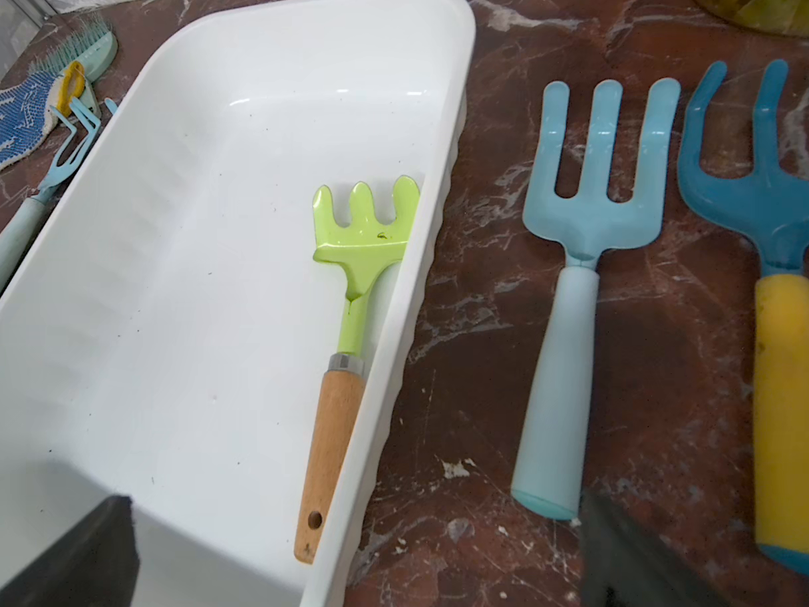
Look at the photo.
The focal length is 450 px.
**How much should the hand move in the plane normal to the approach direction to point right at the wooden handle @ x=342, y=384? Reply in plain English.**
The sideways and vertical offset from the gripper's axis to the wooden handle @ x=342, y=384 is 0.3 in left and 2.6 in down.

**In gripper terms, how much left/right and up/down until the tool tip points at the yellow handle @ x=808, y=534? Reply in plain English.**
Depth aside, aligning with the yellow handle @ x=808, y=534 needs a move of 5.9 in right and 2.1 in down.

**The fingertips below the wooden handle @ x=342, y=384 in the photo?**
Yes.

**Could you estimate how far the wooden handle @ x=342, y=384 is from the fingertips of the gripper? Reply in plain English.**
The distance separating the wooden handle @ x=342, y=384 from the fingertips is 5.1 in.

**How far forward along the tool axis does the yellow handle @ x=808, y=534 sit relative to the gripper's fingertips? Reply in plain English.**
The forward offset of the yellow handle @ x=808, y=534 from the gripper's fingertips along the gripper's pointing direction is 1.3 in.

